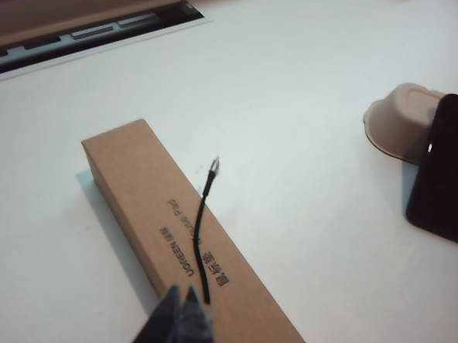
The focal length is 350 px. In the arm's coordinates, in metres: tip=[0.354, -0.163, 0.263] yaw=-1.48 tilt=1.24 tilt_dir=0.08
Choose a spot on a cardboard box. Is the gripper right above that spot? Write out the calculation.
Cardboard box: at (183, 242)
Spot straight below the gripper: below the picture
Offset right in the picture ≈ -0.010 m
Offset up in the picture ≈ 0.105 m
Picture right, in the arm's axes = (cos(yaw), sin(yaw)) = (cos(-1.48), sin(-1.48)) = (0.091, -0.996)
Picture up, in the arm's axes = (-sin(yaw), cos(yaw)) = (0.996, 0.091)
Move = offset right × picture right + offset up × picture up = -0.010 × (0.091, -0.996) + 0.105 × (0.996, 0.091) = (0.104, 0.020) m
New position = tip + move = (0.354, -0.163) + (0.104, 0.020) = (0.458, -0.143) m
Length of the move = √(0.104² + 0.020²) = 0.106 m
Lined up (within 0.02 m)? 0.106 ≥ 0.02, so no
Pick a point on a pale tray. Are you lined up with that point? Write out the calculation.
Pale tray: at (400, 120)
Spot straight below the gripper: below the picture
Offset right in the picture ≈ 0.246 m
Offset up in the picture ≈ 0.303 m
Picture right, in the arm's axes = (cos(yaw), sin(yaw)) = (cos(-1.48), sin(-1.48)) = (0.091, -0.996)
Picture up, in the arm's axes = (-sin(yaw), cos(yaw)) = (0.996, 0.091)
Move = offset right × picture right + offset up × picture up = 0.246 × (0.091, -0.996) + 0.303 × (0.996, 0.091) = (0.324, -0.217) m
New position = tip + move = (0.354, -0.163) + (0.324, -0.217) = (0.678, -0.380) m
Length of the move = √(0.324² + (-0.217)²) = 0.390 m
Lined up (within 0.02 m)? 0.390 ≥ 0.02, so no
